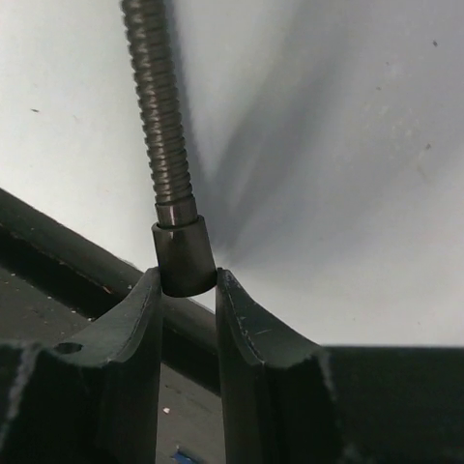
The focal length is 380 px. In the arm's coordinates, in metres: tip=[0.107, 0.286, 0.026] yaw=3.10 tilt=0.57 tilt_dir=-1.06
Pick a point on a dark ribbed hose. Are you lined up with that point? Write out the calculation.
Dark ribbed hose: pixel (145, 14)
Spot straight below the gripper: (190, 277)
Error right in the picture ≈ -0.013 m
Error up in the picture ≈ 0.092 m
Picture right, in the arm's axes = (cos(yaw), sin(yaw)) = (cos(3.10), sin(3.10)) = (-0.999, 0.042)
Picture up, in the arm's axes = (-sin(yaw), cos(yaw)) = (-0.042, -0.999)
Move = error right · picture right + error up · picture up = -0.013 · (-0.999, 0.042) + 0.092 · (-0.042, -0.999) = (0.009, -0.092) m
Goal = tip + move = (0.107, 0.286) + (0.009, -0.092) = (0.116, 0.194) m
Length of the move = √(0.009² + (-0.092)²) = 0.092 m
Lined up (within 0.02 m)? 0.092 ≥ 0.02, so no
